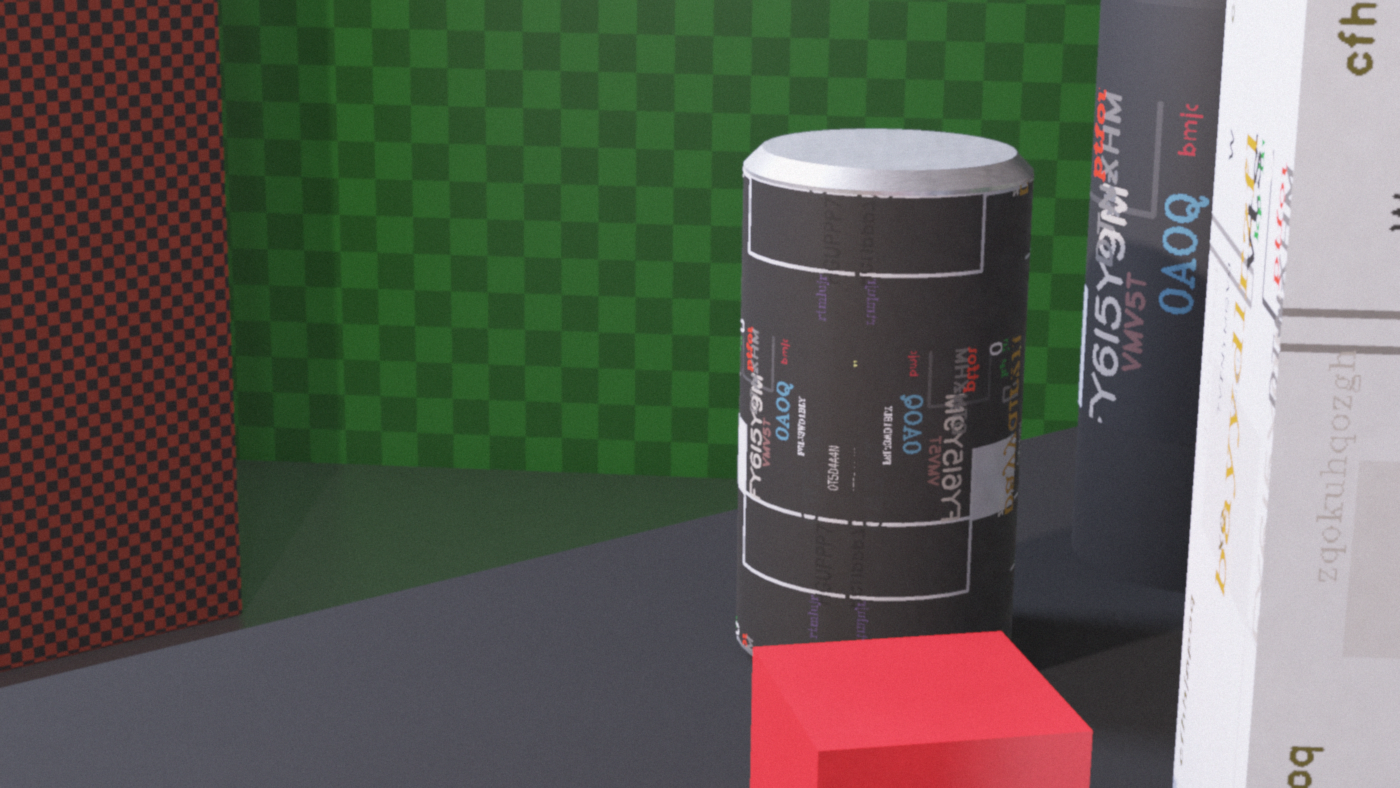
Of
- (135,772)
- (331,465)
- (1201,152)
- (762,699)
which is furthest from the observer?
(331,465)

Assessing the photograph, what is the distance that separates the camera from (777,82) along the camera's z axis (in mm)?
3680

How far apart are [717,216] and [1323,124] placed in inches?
135.03

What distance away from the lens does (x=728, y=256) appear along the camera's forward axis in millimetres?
3758

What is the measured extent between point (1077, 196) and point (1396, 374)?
3402 millimetres

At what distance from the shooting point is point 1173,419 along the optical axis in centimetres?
60.6

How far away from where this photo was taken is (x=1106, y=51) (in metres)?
0.608

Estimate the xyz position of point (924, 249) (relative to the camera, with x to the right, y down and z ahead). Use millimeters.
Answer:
(49, -31, 515)

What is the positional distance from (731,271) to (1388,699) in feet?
11.252

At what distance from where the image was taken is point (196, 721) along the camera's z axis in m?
0.527

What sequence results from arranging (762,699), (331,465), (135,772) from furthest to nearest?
(331,465), (135,772), (762,699)

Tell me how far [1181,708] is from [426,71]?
11.138ft

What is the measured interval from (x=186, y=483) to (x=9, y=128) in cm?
53.1

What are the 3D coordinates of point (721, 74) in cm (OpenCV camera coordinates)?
(3.3, -49.5, 368.4)

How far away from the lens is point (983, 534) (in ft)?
1.773

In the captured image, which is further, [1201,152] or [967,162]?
[1201,152]

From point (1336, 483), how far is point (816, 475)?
20.7cm

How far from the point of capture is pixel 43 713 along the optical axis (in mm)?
530

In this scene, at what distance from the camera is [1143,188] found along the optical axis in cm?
59.9

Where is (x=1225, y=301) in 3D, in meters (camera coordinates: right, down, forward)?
(0.084, -0.015, 0.380)

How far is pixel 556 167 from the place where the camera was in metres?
3.746

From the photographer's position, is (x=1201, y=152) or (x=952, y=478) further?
(x=1201, y=152)
